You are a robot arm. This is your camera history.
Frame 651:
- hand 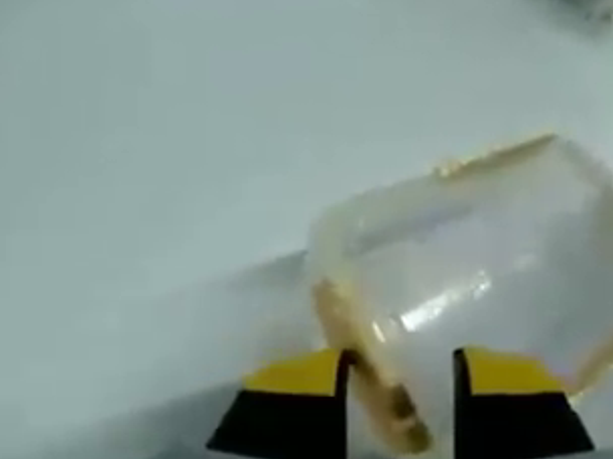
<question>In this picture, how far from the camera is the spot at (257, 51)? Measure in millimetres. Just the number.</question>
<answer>261</answer>
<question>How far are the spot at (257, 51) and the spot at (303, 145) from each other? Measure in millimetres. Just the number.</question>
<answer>77</answer>
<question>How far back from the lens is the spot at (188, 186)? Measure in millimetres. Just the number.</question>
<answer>212</answer>
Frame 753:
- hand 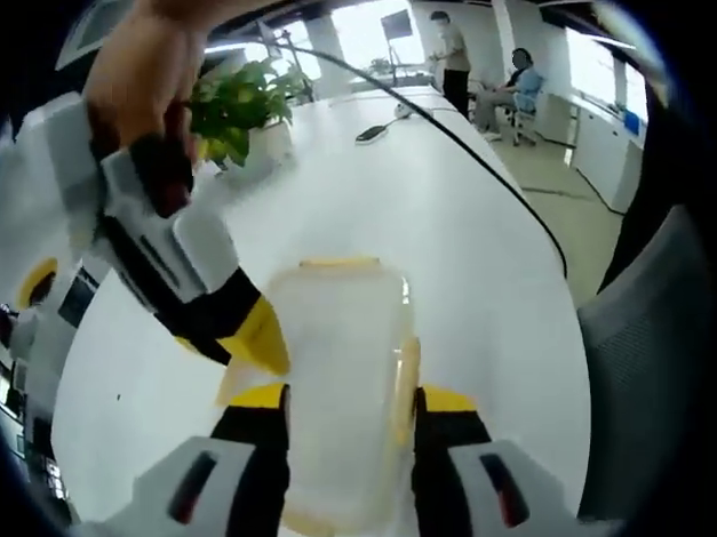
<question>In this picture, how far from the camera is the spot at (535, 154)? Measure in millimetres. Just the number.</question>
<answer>2195</answer>
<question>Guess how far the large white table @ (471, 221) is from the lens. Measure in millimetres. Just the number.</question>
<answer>285</answer>
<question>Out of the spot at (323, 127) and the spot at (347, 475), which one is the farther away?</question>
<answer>spot at (323, 127)</answer>
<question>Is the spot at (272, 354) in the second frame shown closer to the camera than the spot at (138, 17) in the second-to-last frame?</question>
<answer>yes</answer>
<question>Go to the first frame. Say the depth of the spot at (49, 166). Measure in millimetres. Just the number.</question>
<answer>193</answer>
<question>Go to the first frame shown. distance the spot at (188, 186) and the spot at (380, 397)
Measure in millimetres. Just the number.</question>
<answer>140</answer>
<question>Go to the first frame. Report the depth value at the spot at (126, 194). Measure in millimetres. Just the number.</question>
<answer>200</answer>
